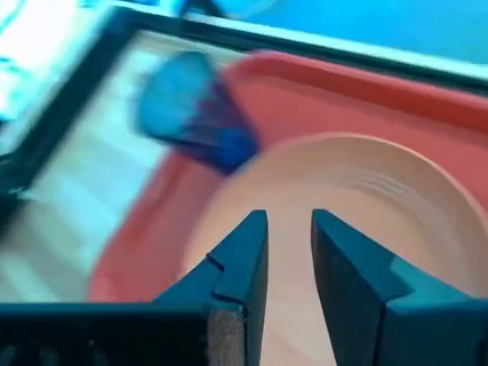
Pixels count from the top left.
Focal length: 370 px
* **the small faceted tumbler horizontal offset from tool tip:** 6.5cm to the left.
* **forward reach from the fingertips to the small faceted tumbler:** 19.9cm.
